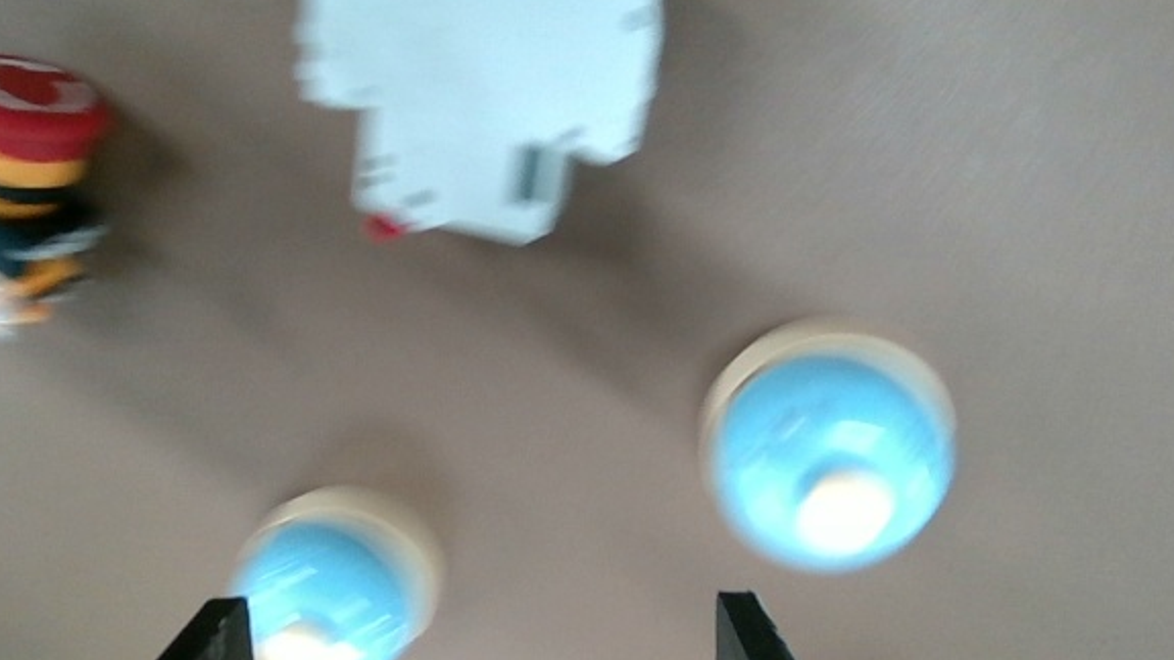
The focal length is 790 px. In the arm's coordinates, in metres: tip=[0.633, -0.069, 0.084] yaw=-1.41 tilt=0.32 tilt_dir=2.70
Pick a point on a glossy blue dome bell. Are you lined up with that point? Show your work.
Glossy blue dome bell: at (827, 423)
Where the gripper would land: (550, 411)
Offset right in the image ≈ 0.074 m
Offset up in the image ≈ 0.020 m
Image right, in the arm's axes = (cos(yaw), sin(yaw)) = (cos(-1.41), sin(-1.41)) = (0.160, -0.987)
Image up, in the arm's axes = (-sin(yaw), cos(yaw)) = (0.987, 0.160)
Move = offset right × image right + offset up × image up = 0.074 × (0.160, -0.987) + 0.020 × (0.987, 0.160) = (0.032, -0.070) m
Target = tip + move = (0.633, -0.069) + (0.032, -0.070) = (0.665, -0.139) m
Distance to move = √(0.032² + (-0.070)²) = 0.077 m
Lined up (within 0.02 m)? 0.077 ≥ 0.02, so no
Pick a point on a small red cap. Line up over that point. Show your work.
Small red cap: at (29, 111)
Where the gripper would land: (550, 411)
Offset right in the image ≈ -0.134 m
Offset up in the image ≈ 0.092 m
Image right, in the arm's axes = (cos(yaw), sin(yaw)) = (cos(-1.41), sin(-1.41)) = (0.160, -0.987)
Image up, in the arm's axes = (-sin(yaw), cos(yaw)) = (0.987, 0.160)
Move = offset right × image right + offset up × image up = -0.134 × (0.160, -0.987) + 0.092 × (0.987, 0.160) = (0.069, 0.147) m
Target = tip + move = (0.633, -0.069) + (0.069, 0.147) = (0.702, 0.078) m
Distance to move = √(0.069² + 0.147²) = 0.162 m
Already lined up (within 0.02 m)? 0.162 ≥ 0.02, so no
